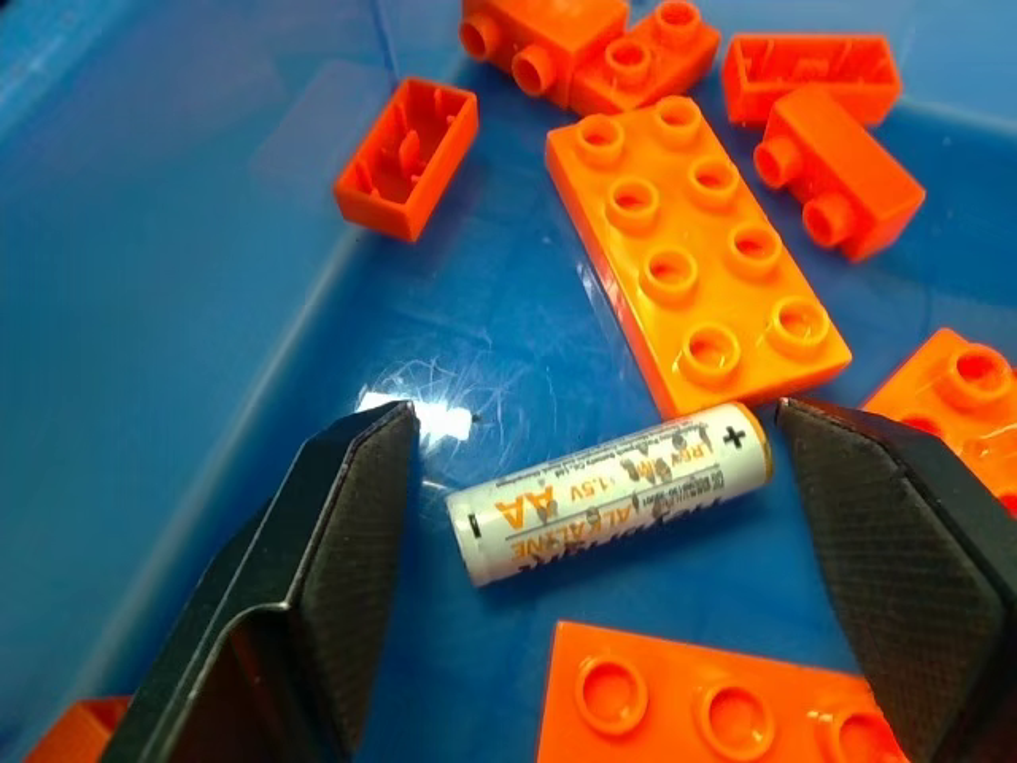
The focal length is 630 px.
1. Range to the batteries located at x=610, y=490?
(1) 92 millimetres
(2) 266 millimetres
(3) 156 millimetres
1
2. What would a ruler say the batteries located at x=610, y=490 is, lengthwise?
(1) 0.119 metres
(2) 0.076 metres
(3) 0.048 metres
3
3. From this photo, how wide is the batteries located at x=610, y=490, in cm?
1.3 centimetres
